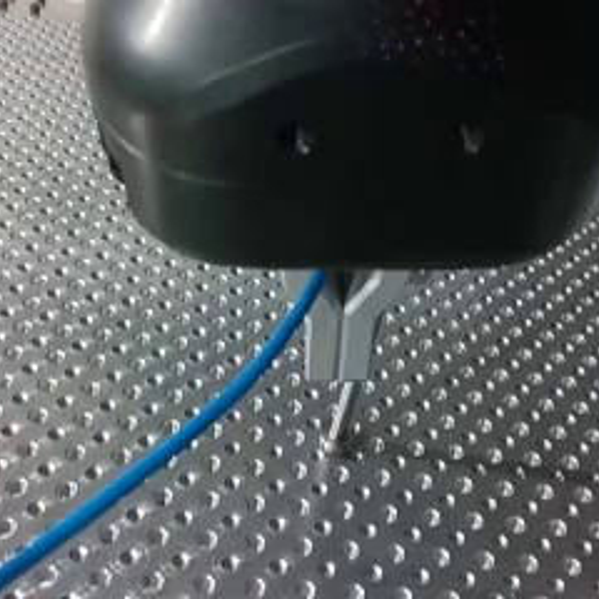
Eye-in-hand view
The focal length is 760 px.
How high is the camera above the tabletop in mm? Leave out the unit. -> 269
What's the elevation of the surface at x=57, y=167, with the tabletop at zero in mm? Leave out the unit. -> 0
